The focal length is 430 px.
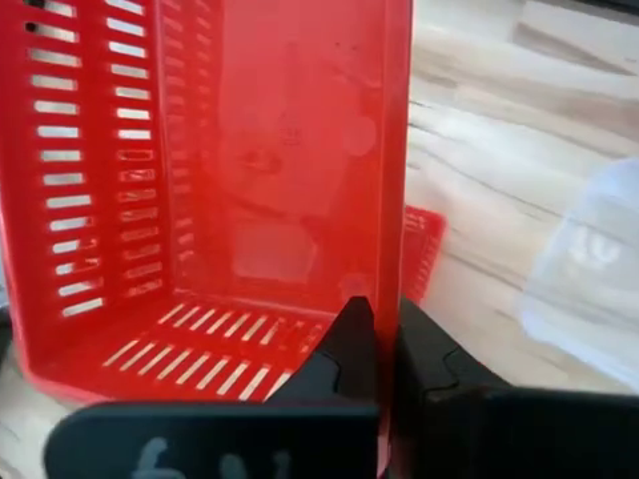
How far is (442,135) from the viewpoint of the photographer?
42.1 centimetres

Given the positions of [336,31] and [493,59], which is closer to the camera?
[336,31]

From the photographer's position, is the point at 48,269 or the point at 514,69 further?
the point at 514,69

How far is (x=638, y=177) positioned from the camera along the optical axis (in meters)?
0.368

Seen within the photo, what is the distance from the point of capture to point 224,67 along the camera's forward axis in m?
0.175

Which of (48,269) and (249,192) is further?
(249,192)

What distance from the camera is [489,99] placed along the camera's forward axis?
0.411 meters

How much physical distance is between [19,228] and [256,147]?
0.088 metres

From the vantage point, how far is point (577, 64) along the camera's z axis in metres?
0.391

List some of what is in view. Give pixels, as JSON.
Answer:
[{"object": "red basket", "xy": [401, 266]}]

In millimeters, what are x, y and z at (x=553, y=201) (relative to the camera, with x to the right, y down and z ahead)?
(211, -34, 386)

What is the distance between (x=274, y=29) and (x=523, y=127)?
12.33 inches

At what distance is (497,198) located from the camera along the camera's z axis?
401mm

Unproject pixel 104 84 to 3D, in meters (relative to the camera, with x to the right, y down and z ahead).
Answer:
(-0.082, -0.059, 0.164)

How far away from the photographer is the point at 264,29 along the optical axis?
168mm

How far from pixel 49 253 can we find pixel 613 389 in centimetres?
41.8

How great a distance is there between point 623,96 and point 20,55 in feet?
1.453

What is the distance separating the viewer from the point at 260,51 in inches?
6.69
